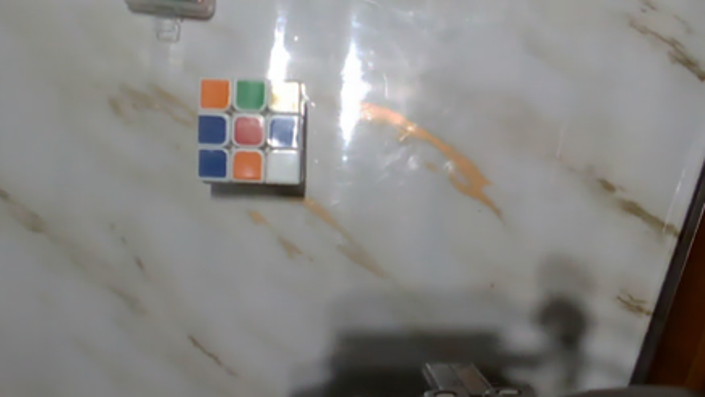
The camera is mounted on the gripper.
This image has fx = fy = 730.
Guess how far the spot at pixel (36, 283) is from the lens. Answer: 0.435 metres
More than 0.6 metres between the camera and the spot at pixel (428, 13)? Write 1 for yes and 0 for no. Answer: 0
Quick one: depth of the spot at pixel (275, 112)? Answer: 0.381 metres
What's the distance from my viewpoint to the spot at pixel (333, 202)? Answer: 0.436 metres
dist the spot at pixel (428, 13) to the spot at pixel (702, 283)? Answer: 0.222 metres
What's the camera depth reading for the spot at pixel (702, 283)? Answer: 0.427 metres
